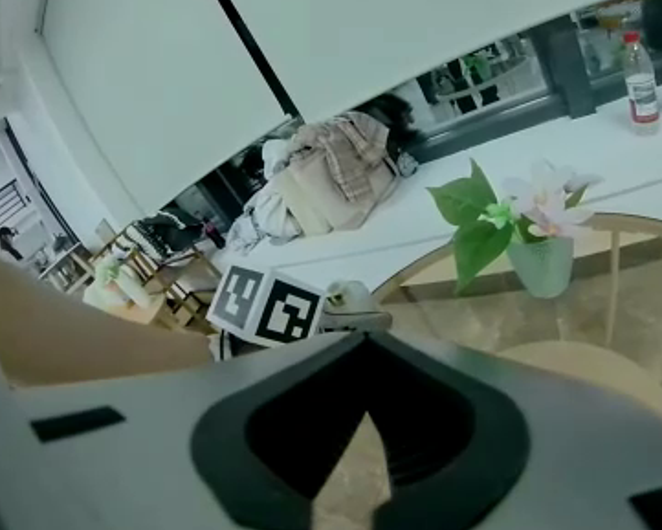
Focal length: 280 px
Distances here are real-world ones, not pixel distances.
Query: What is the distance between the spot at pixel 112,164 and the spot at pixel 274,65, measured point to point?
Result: 186.7 cm
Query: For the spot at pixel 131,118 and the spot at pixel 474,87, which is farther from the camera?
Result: the spot at pixel 131,118
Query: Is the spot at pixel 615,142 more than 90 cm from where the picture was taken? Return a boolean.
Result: false
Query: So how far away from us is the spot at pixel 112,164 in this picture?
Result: 182.0 cm
